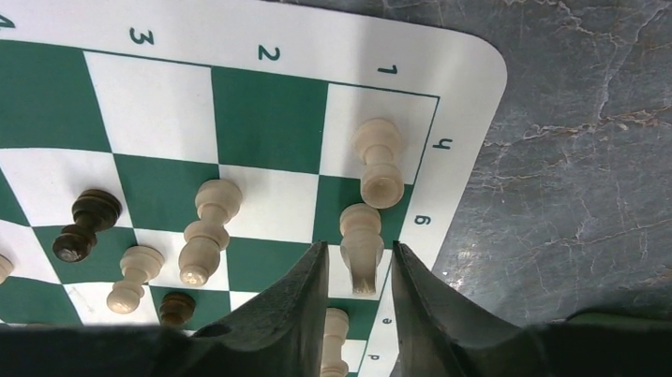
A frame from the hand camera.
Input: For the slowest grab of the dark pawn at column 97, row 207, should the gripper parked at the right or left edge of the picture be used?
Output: right
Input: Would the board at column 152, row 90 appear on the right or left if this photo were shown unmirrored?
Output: left
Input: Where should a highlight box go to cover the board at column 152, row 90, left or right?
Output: left
